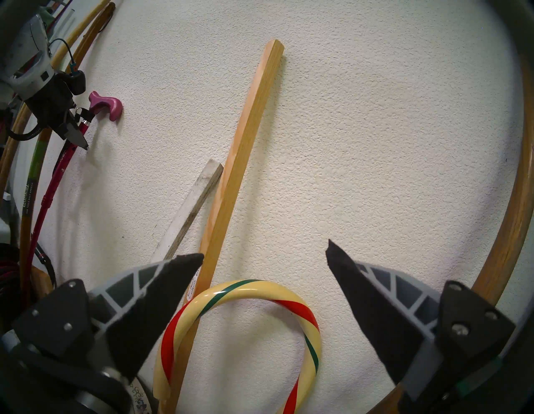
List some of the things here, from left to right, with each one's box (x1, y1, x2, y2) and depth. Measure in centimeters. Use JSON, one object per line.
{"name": "long wooden stick", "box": [150, 159, 223, 263], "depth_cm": 27.2}
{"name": "striped candy cane", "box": [153, 279, 321, 414], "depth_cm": 19.9}
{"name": "long wooden stick", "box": [159, 40, 284, 414], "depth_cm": 23.7}

